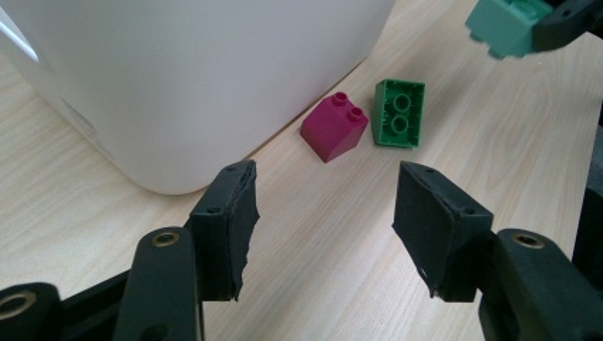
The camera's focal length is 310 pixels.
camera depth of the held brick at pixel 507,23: 15.1 centimeters
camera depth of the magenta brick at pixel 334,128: 20.8 centimeters
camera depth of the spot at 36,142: 19.4 centimeters
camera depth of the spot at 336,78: 24.8 centimeters
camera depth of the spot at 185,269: 6.0 centimeters
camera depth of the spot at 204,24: 10.6 centimeters
